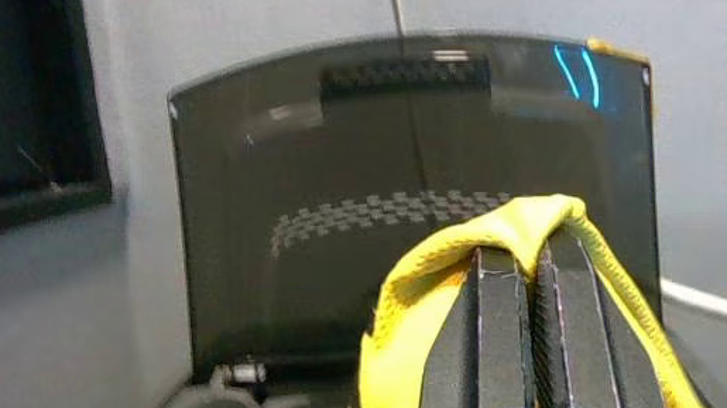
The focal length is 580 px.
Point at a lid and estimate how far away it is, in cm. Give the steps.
Pixel: (432, 148)
Edges: (182, 219), (651, 174)
Apparent span = sqrt((651 - 182)**2 + (219 - 174)**2) = 471 px
Real span ~ 41.1 cm
Distance from the camera = focal length * real span / apparent span = 580 * 41.1 / 471 = 50.6 cm
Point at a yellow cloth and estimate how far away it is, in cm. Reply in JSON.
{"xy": [419, 290], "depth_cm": 11.5}
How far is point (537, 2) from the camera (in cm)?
64.2
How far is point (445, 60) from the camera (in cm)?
48.2
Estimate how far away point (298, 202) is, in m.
0.510
